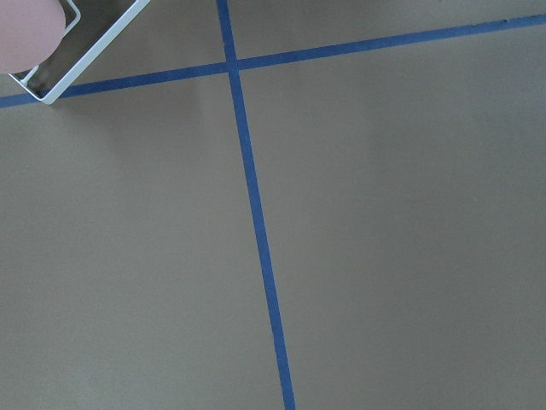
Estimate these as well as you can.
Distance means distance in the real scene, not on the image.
distance from the spot at pixel [81, 90] to the spot at pixel [393, 55] is roughly 291 millimeters
The spot at pixel [226, 131] lies at roughly 367 millimeters from the camera.
From the lens, the spot at pixel [360, 123] is about 373 millimeters away.
